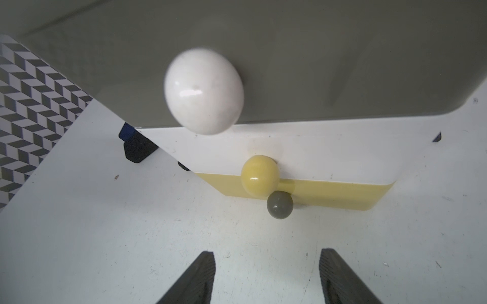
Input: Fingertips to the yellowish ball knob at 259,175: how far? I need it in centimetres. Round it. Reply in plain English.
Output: That's about 5 centimeters.
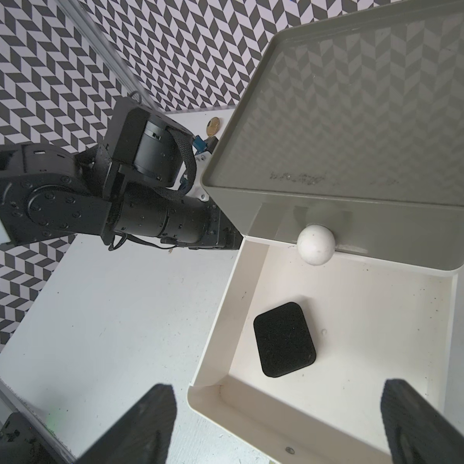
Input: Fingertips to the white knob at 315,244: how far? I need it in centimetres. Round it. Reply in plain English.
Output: That's about 11 centimeters.
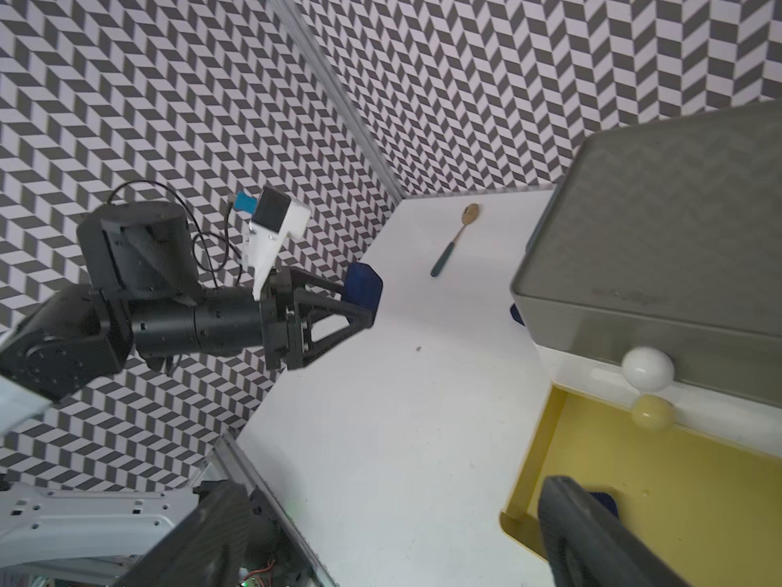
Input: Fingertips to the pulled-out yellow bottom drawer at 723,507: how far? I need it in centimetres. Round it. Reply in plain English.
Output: That's about 37 centimeters.
